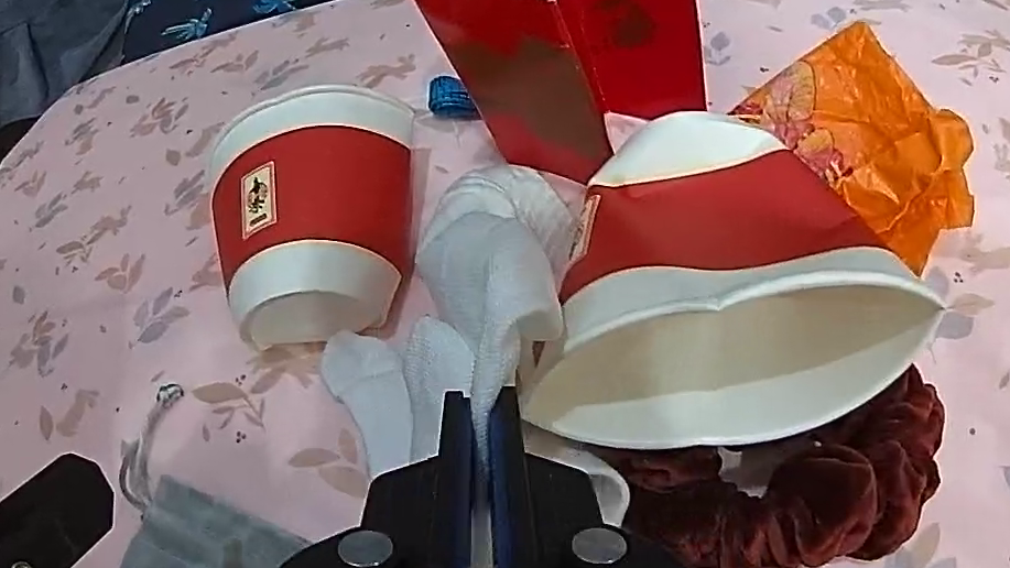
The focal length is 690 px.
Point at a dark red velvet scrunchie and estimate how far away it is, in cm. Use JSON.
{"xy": [854, 487], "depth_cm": 13.3}
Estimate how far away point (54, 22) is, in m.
0.704
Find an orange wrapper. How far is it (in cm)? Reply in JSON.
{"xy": [842, 104], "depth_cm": 20.1}
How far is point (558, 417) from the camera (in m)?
0.137
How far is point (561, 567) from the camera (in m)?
0.076
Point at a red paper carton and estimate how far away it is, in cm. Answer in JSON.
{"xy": [578, 44], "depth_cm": 19.5}
